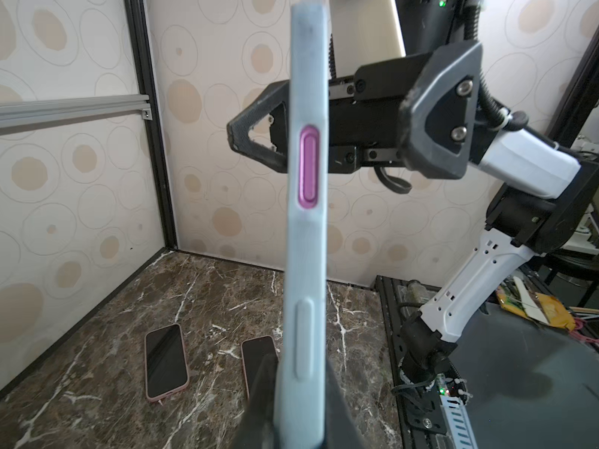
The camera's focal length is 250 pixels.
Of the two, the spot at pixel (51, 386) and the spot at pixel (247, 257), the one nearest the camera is the spot at pixel (51, 386).
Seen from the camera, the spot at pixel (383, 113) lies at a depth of eighteen centimetres.
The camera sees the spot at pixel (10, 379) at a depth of forty-eight centimetres.
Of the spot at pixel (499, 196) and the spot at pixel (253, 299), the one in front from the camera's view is the spot at pixel (499, 196).
